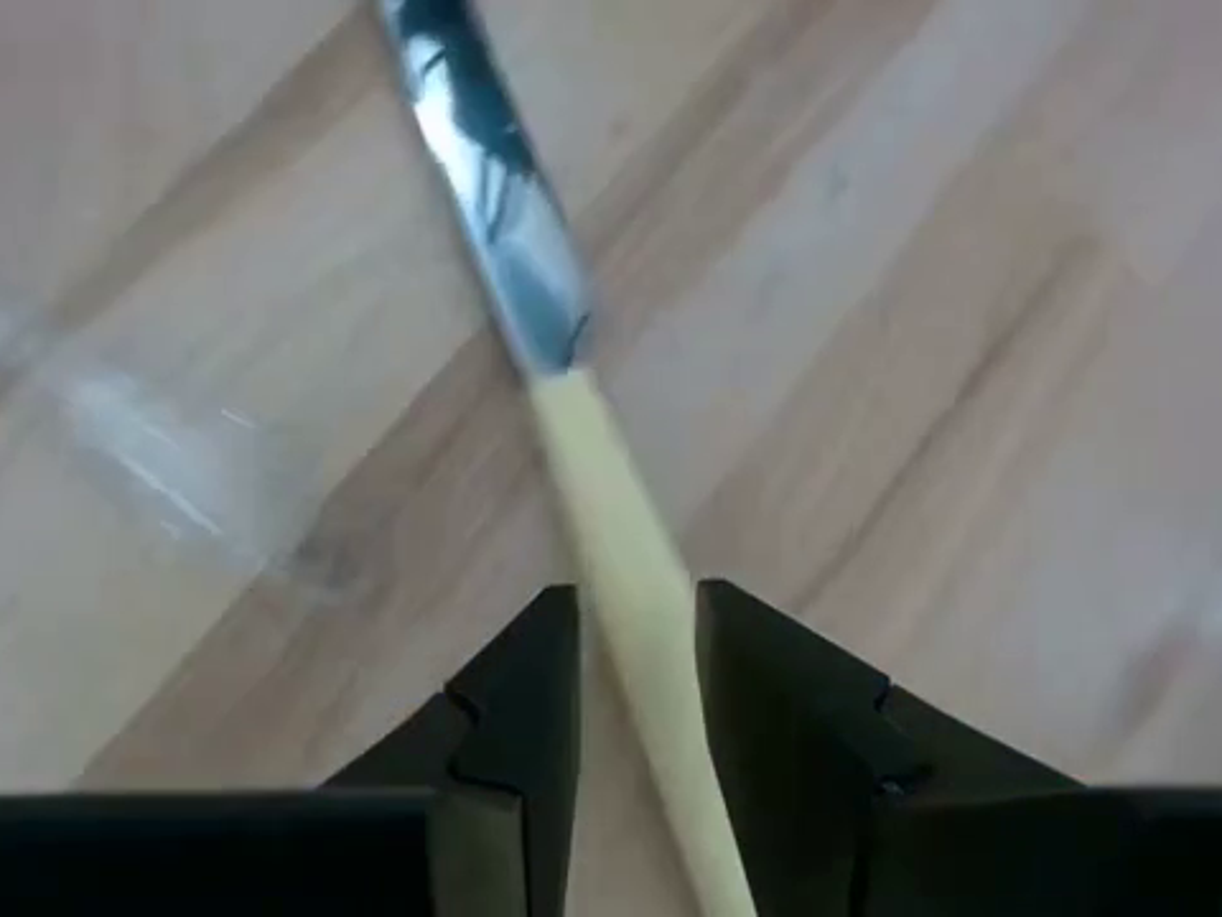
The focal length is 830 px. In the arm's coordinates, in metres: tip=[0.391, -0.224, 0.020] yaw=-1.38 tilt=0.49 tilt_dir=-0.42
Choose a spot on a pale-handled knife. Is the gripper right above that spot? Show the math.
Pale-handled knife: pixel (635, 576)
Where the gripper would land: (596, 600)
Offset right in the picture ≈ 0.007 m
Offset up in the picture ≈ 0.003 m
Picture right, in the arm's axes = (cos(yaw), sin(yaw)) = (cos(-1.38), sin(-1.38)) = (0.190, -0.982)
Picture up, in the arm's axes = (-sin(yaw), cos(yaw)) = (0.982, 0.190)
Move = offset right * picture right + offset up * picture up = 0.007 * (0.190, -0.982) + 0.003 * (0.982, 0.190) = (0.004, -0.006) m
New position = tip + move = (0.391, -0.224) + (0.004, -0.006) = (0.395, -0.230) m
Length of the move = sqrt(0.004^2 + (-0.006)^2) = 0.007 m
Lined up (within 0.02 m)? 0.007 < 0.02, so yes
